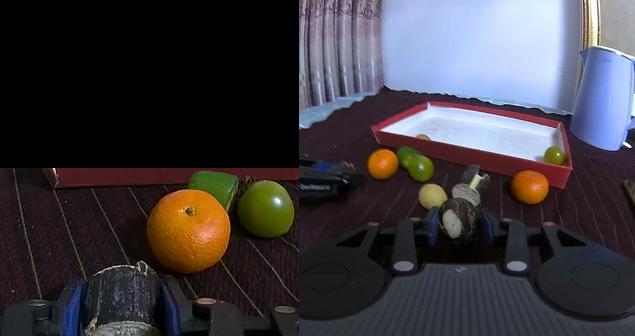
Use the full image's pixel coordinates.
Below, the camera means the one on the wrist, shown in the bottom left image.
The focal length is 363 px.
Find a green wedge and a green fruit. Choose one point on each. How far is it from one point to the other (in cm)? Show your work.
Green wedge: pixel (213, 187), depth ≈ 19.9 cm
Green fruit: pixel (265, 208), depth ≈ 19.1 cm
Gap in the image plane ≈ 3.1 cm
Depth gap = 19.9 - 19.1 = 0.8 cm
Total distance = √(gap in the image plane² + depth gap²) = √(3.1² + 0.8²) = 3.2 cm
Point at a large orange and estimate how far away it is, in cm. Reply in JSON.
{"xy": [187, 230], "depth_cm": 16.7}
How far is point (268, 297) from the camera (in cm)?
16.6
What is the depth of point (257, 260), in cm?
18.8
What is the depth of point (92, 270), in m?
0.182
